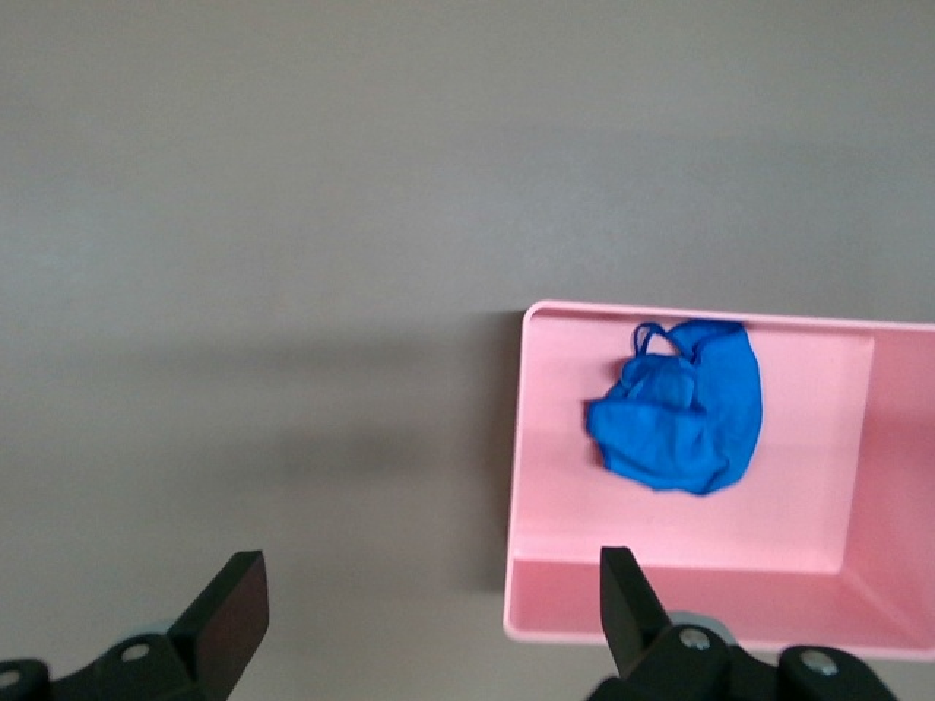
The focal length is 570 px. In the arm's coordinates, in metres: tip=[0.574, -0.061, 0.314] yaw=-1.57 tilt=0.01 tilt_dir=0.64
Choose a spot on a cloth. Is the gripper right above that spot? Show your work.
Cloth: at (681, 411)
Spot straight below the gripper: (457, 383)
Offset right in the image ≈ 0.175 m
Offset up in the image ≈ -0.017 m
Image right, in the arm's axes = (cos(yaw), sin(yaw)) = (cos(-1.57), sin(-1.57)) = (0.001, -1.000)
Image up, in the arm's axes = (-sin(yaw), cos(yaw)) = (1.000, 0.001)
Move = offset right · image right + offset up · image up = 0.175 · (0.001, -1.000) + (-0.017) · (1.000, 0.001) = (-0.017, -0.175) m
New position = tip + move = (0.574, -0.061) + (-0.017, -0.175) = (0.557, -0.236) m
Distance to move = √((-0.017)² + (-0.175)²) = 0.176 m
Lined up (within 0.02 m)? 0.176 ≥ 0.02, so no
